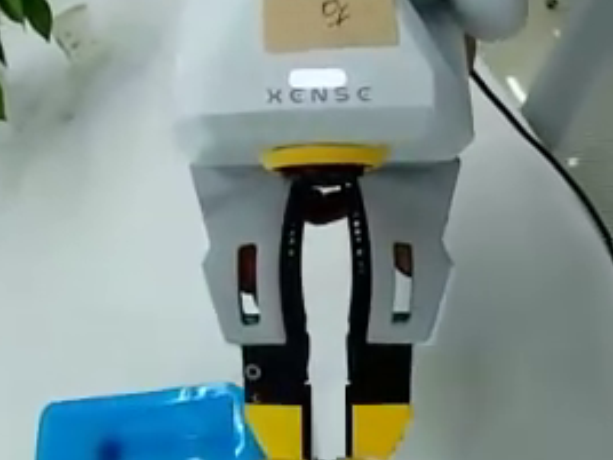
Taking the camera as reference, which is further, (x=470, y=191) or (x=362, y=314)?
(x=470, y=191)

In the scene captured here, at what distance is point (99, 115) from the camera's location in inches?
20.81

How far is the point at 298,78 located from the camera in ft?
0.278

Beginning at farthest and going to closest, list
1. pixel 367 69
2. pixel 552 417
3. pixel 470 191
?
pixel 470 191, pixel 552 417, pixel 367 69

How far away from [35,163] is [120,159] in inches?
5.19

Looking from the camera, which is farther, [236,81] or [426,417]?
[426,417]

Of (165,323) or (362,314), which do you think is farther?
(165,323)

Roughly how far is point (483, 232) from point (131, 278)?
260 mm

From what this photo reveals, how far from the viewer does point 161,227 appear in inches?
14.95

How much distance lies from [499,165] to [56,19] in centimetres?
62.9

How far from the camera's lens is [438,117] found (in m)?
0.089

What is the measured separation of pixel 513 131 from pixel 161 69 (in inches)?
16.73

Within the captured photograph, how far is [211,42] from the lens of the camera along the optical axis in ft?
0.286

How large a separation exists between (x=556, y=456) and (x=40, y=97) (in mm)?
733

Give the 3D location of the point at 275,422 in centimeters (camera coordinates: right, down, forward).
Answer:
(-1.1, 6.8, 16.1)

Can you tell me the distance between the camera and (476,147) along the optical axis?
0.374 m

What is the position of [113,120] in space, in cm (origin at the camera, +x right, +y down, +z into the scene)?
(-22.1, -12.6, 51.4)

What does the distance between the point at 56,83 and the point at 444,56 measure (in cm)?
69.0

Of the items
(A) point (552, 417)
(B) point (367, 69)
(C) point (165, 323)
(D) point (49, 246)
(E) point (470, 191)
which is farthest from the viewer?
(D) point (49, 246)

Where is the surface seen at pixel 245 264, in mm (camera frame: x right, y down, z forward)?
(-20, 11, 161)

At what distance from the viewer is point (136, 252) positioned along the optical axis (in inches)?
14.42

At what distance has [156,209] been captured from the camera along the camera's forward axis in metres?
0.395

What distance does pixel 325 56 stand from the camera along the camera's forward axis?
0.084 meters
